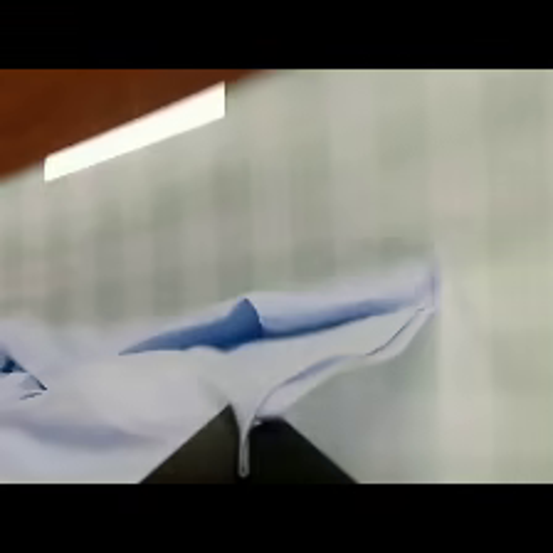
Prompt: Work out whether the spot at <102, 119> or the spot at <507, 272> is the more distant one. Reply in plain English.
Response: Comparing how far the spot at <102, 119> and the spot at <507, 272> are from the camera, the farther is the spot at <102, 119>.

Prompt: how far away is the spot at <166, 290> from the camera in this shot
Answer in cm. Reply in plain English.
Response: The distance between the lens and the spot at <166, 290> is 55.8 centimeters.

Prompt: distance camera the spot at <364, 141>
Answer in cm. Reply in plain English.
Response: From the lens, the spot at <364, 141> is about 44.7 centimeters away.

